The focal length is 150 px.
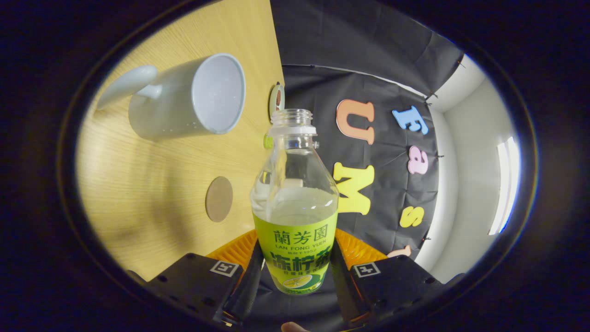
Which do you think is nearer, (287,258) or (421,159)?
(287,258)

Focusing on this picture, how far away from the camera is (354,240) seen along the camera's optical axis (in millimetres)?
107

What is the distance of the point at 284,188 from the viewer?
89 millimetres

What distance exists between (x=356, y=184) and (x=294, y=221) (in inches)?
32.09

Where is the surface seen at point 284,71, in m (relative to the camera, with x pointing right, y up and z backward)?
(-0.102, 0.761, -0.790)

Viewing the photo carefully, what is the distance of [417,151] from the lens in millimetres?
837

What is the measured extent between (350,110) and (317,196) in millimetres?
908

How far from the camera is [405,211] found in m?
0.816

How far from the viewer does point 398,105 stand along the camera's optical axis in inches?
33.28

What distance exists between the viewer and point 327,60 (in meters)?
0.716

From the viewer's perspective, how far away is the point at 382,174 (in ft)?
2.719

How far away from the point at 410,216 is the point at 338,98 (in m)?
1.080

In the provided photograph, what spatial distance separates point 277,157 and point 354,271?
0.318ft

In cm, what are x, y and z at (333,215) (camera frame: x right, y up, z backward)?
(2.2, -3.6, -9.3)

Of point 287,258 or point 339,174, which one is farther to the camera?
point 339,174

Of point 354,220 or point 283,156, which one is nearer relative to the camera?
point 283,156

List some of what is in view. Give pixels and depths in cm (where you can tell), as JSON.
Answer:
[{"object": "table", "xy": [138, 193]}, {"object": "coaster", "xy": [219, 199]}, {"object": "bottle", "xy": [295, 207], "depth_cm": 8.5}]

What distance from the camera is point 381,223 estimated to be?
32.04 inches
